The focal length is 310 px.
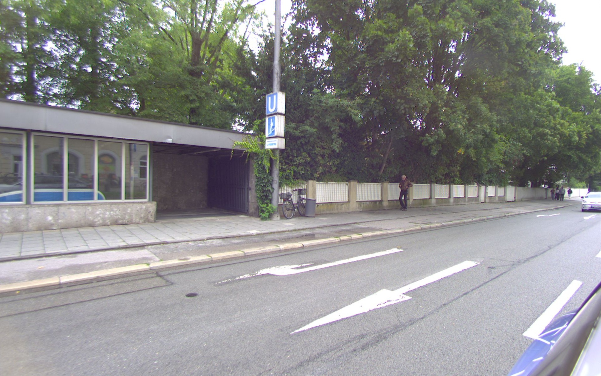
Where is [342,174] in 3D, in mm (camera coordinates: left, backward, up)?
(-2228, -14890, 466)

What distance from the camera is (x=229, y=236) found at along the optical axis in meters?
8.40

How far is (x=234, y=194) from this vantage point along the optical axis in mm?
12716

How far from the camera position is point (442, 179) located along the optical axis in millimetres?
24367

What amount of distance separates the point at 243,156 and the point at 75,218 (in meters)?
5.81

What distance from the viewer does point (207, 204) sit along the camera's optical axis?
14.9 meters

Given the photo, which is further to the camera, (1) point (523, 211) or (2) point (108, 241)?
(1) point (523, 211)

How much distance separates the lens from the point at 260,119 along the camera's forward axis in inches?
466

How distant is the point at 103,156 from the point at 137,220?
4426 mm

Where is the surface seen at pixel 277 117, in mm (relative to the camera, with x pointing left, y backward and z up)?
(638, -10673, 2208)

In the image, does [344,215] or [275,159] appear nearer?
[275,159]

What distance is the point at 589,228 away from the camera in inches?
461

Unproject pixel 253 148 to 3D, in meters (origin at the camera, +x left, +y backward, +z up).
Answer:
(1.55, -11.23, 1.24)

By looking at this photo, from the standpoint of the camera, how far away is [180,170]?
14.1 metres

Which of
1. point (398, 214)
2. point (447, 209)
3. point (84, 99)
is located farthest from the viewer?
point (447, 209)

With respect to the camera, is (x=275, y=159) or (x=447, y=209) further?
(x=447, y=209)

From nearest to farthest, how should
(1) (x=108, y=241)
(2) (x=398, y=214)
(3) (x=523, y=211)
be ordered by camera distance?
(1) (x=108, y=241)
(2) (x=398, y=214)
(3) (x=523, y=211)

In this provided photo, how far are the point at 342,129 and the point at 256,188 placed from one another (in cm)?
510

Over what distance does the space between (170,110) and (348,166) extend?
822 centimetres

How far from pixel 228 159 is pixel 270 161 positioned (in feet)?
7.58

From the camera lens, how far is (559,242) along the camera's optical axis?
28.1ft

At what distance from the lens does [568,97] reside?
3413 centimetres

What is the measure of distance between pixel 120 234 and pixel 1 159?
6.25 metres
